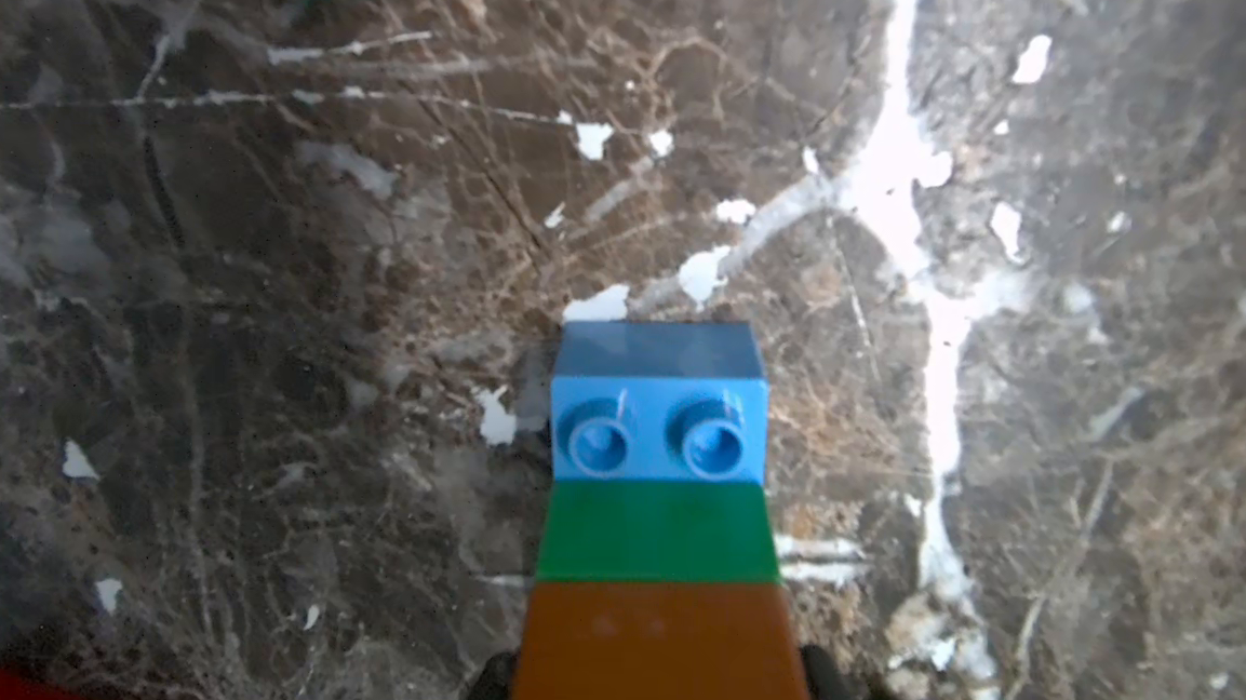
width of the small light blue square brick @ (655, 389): 3 cm
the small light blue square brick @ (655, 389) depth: 10 cm
